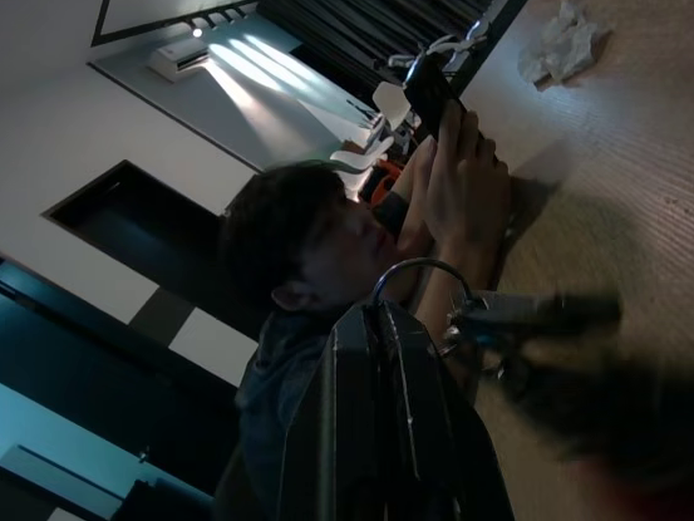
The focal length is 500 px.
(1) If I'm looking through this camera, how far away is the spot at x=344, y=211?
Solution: Somewhere near 65.6 cm.
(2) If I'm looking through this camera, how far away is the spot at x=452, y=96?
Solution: Somewhere near 50.7 cm.
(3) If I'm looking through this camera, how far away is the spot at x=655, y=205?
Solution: Somewhere near 30.3 cm.
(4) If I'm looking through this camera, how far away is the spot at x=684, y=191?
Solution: Somewhere near 28.7 cm.
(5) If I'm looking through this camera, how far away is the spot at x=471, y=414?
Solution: Somewhere near 7.3 cm.
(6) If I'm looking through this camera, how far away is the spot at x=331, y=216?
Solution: Somewhere near 64.3 cm.
